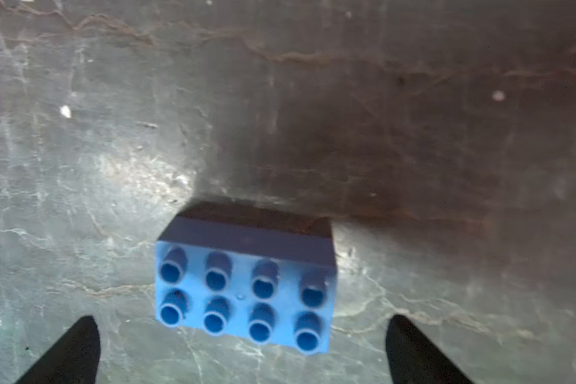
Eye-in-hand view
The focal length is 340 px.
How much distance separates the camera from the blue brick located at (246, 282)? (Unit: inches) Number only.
4.6
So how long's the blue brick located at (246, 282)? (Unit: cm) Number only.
6.2
